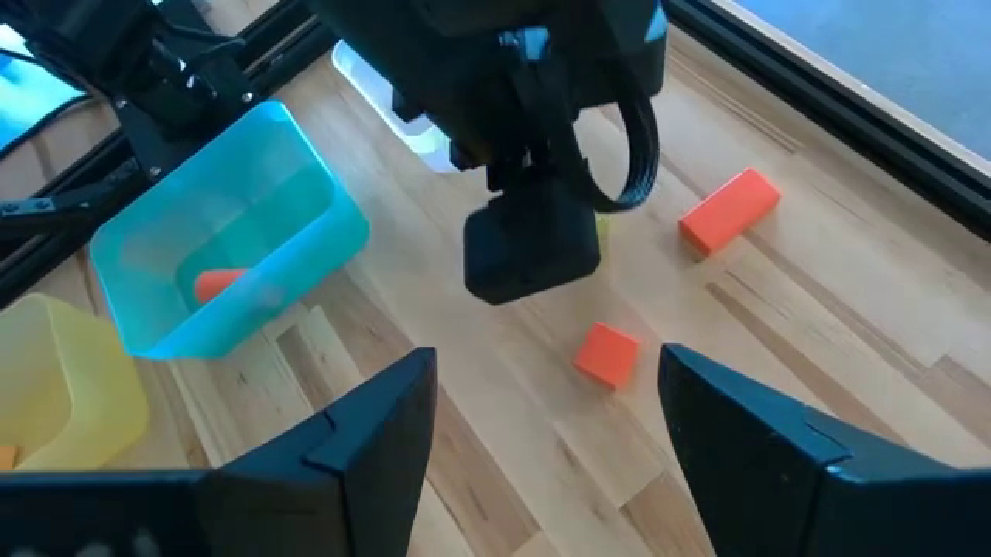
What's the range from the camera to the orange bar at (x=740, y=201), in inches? The camera sees the orange bar at (x=740, y=201) at a depth of 13.1in.
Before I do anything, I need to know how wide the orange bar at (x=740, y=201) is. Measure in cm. A grasp on the orange bar at (x=740, y=201) requires a jaw opening of about 3.3cm.
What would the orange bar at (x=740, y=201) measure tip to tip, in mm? The real-world length of the orange bar at (x=740, y=201) comes to approximately 65mm.
